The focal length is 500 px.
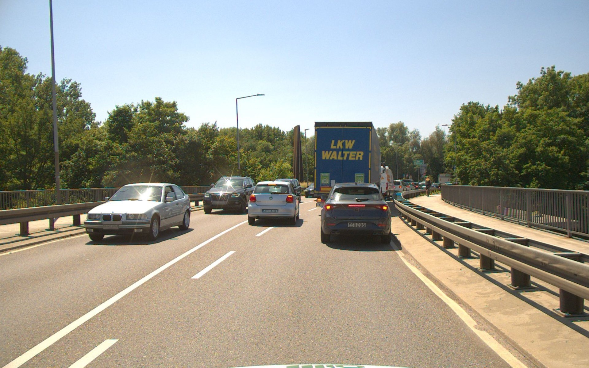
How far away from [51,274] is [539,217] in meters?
11.1

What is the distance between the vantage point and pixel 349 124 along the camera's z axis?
869 inches

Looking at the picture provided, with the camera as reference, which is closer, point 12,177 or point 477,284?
point 477,284

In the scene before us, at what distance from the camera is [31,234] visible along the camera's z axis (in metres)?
12.5

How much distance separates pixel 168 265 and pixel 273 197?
315 inches

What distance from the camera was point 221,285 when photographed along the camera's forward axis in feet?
23.6

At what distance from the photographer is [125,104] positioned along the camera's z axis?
44609 millimetres

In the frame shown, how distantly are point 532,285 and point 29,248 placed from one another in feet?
31.8

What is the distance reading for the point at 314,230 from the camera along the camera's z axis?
1509 centimetres

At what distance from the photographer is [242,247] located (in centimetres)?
1124

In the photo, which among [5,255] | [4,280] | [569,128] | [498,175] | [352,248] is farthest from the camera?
[569,128]

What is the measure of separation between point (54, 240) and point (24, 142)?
4386 cm

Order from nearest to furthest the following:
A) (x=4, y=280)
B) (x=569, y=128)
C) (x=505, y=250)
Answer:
(x=505, y=250), (x=4, y=280), (x=569, y=128)

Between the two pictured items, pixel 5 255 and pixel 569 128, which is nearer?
pixel 5 255

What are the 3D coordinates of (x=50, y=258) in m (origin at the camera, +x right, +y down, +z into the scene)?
(-4.70, 1.40, 9.34)

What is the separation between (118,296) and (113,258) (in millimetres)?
3335

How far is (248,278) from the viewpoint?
7.71 metres

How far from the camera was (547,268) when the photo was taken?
514 cm

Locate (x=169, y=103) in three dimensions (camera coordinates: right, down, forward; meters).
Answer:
(-12.41, -7.12, 47.42)

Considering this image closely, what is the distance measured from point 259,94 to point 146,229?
106ft

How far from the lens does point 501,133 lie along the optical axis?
58.0m

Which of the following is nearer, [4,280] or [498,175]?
[4,280]

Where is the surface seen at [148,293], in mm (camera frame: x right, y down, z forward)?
(-2057, 1452, 6738)
